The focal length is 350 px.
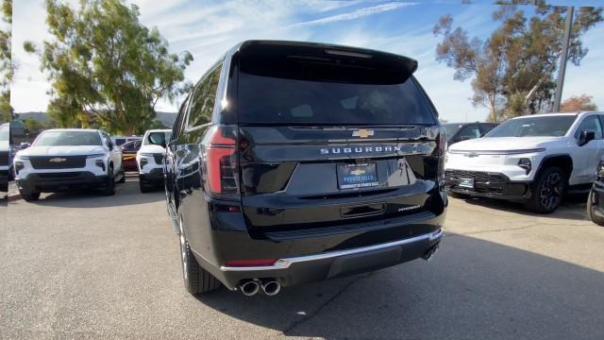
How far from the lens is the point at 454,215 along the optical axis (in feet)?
19.1

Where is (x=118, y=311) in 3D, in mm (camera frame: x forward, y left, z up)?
(2775, 1458, -1121)

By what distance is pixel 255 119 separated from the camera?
2076 millimetres

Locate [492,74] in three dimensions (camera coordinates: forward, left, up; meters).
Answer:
(31.91, -17.37, 8.75)

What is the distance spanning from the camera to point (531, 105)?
3269 cm

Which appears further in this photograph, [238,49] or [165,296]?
[165,296]

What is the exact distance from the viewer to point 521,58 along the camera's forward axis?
30094mm

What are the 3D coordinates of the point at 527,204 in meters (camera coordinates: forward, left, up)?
(5.93, -3.82, -0.58)

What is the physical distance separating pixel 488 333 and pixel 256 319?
1663 mm

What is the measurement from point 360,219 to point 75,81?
2741 centimetres

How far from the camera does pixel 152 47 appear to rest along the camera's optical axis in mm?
28109

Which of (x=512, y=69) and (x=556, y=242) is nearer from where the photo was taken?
(x=556, y=242)

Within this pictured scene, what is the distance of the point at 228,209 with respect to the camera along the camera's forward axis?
202 centimetres

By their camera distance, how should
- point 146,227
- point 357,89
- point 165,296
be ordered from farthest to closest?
point 146,227 > point 165,296 > point 357,89

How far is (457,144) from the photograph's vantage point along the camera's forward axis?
6750 millimetres

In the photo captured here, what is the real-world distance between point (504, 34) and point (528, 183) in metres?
30.8

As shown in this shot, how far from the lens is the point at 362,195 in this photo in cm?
231

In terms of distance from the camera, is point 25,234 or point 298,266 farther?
point 25,234

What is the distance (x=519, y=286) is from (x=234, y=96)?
3035 millimetres

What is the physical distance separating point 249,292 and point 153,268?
194 cm

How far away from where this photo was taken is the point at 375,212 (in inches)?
92.6

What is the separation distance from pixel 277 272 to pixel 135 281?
1952 mm

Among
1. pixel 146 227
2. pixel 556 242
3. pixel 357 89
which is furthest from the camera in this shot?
pixel 146 227
